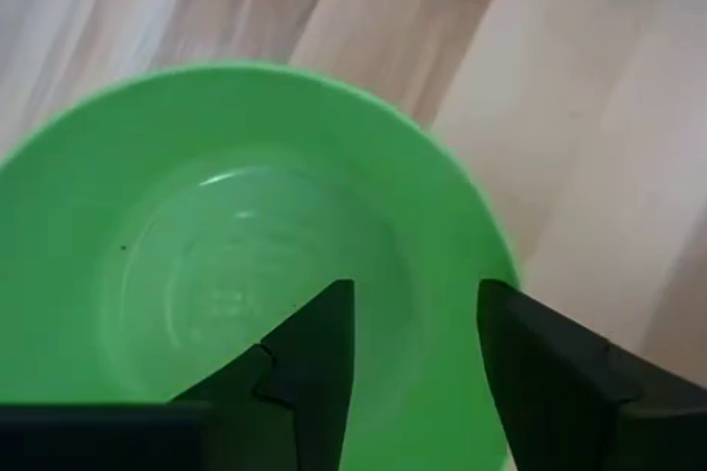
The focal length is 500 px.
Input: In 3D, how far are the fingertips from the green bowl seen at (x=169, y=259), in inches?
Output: 2.9
